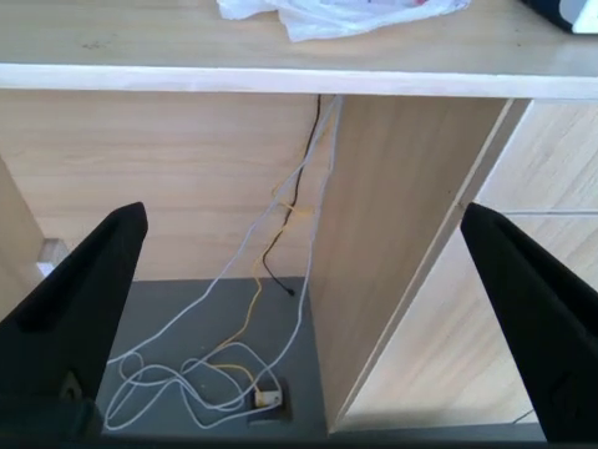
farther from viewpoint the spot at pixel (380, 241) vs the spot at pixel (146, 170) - the spot at pixel (146, 170)
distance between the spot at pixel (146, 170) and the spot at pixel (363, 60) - 80.5 cm
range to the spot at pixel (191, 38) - 31.3 cm
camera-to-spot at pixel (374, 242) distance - 70.3 cm
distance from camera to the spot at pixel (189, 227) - 114.8 cm
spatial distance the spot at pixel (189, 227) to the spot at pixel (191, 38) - 87.7 cm
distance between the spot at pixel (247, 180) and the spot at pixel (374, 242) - 44.9 cm
